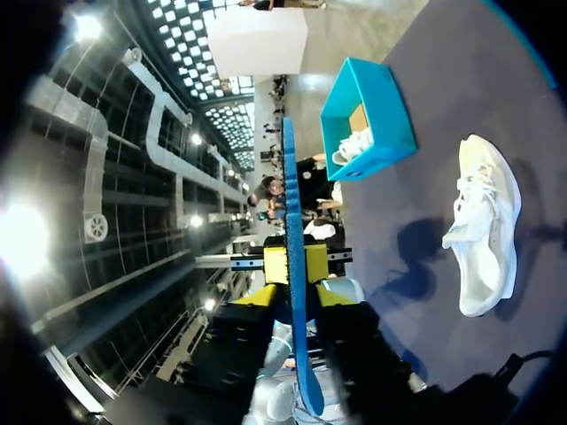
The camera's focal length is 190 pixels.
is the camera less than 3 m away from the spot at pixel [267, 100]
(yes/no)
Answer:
No
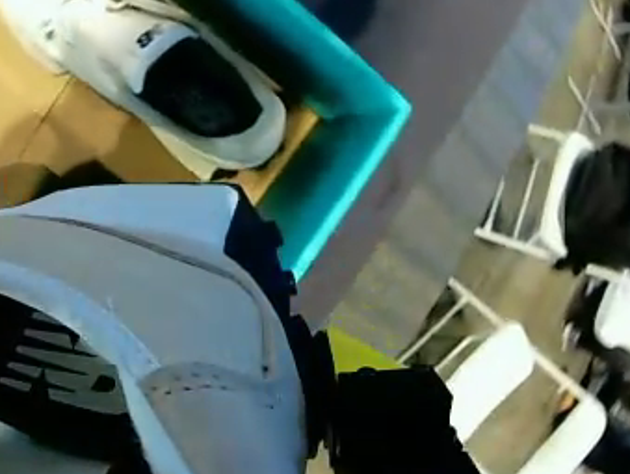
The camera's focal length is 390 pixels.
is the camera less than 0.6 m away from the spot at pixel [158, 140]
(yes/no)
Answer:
Yes
